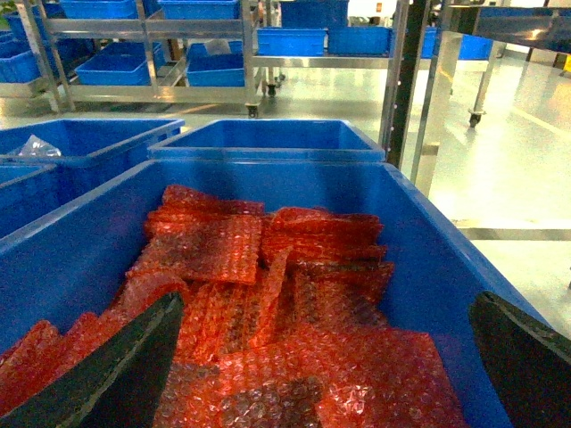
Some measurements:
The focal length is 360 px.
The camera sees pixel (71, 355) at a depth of nine inches.
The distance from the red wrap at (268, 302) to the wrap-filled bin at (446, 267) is six inches.
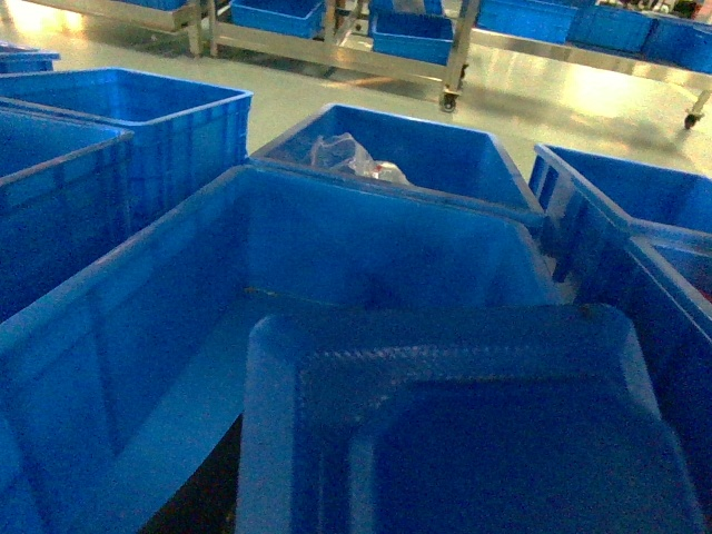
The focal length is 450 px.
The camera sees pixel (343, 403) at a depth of five inches.
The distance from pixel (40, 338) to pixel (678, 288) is nineteen inches.
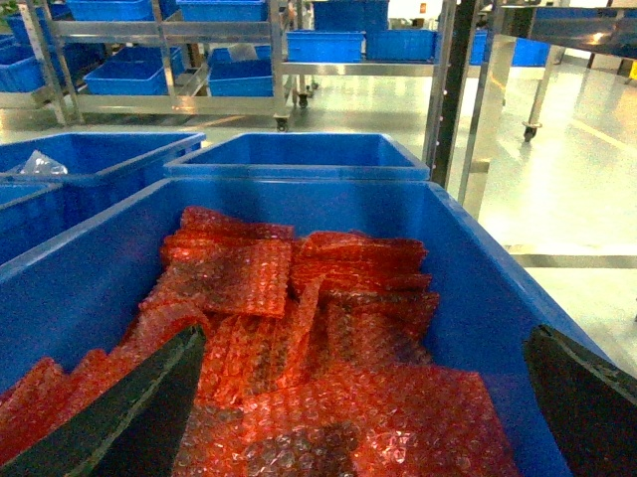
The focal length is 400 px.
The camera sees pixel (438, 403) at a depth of ten inches.
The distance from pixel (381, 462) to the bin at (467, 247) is eight inches.
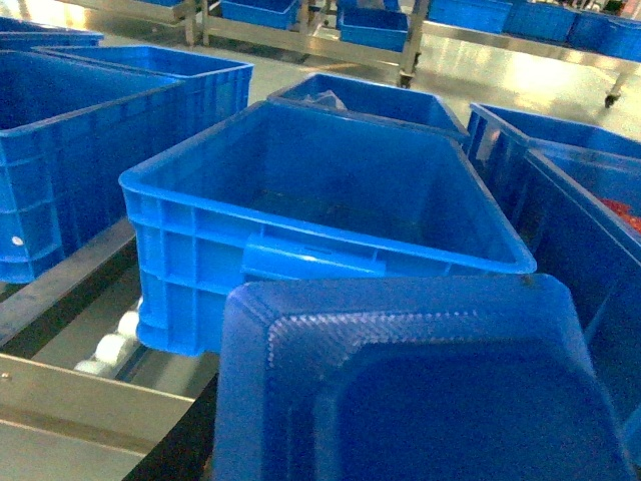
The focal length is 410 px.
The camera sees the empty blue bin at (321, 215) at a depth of twenty-six inches.
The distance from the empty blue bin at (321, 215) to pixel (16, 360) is eighteen inches.
